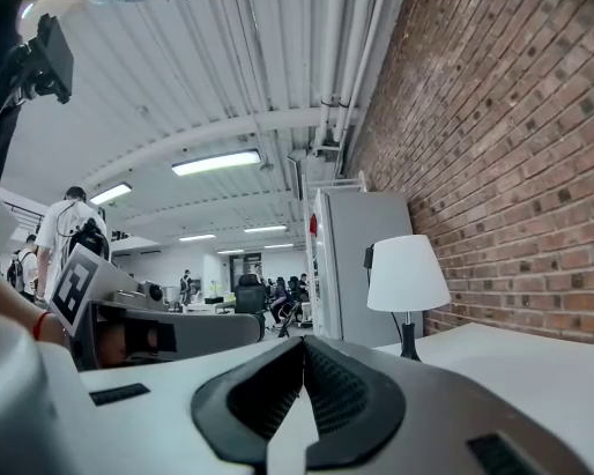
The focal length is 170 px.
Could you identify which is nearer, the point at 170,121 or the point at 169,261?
the point at 170,121

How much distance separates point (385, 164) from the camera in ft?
4.334

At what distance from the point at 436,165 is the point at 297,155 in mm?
1954

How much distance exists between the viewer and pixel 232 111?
179.2 centimetres

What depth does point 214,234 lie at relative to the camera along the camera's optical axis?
4264 mm

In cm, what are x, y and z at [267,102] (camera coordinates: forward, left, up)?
(174.5, 34.2, 155.2)

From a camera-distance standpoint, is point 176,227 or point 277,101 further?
point 176,227

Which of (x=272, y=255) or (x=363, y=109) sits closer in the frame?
(x=363, y=109)

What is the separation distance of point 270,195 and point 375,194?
3.113 metres

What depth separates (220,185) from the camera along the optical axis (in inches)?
131.41

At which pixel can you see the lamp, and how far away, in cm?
(407,281), 33.6 cm

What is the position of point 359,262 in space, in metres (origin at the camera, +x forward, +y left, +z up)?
(0.897, -0.338, -0.134)

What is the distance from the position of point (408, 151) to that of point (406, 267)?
1012 millimetres

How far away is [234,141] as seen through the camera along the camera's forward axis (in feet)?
7.440

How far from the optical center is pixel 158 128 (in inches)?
68.71

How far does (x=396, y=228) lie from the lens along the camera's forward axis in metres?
0.935

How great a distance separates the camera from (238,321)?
106 mm

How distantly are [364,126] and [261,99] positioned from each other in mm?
1154
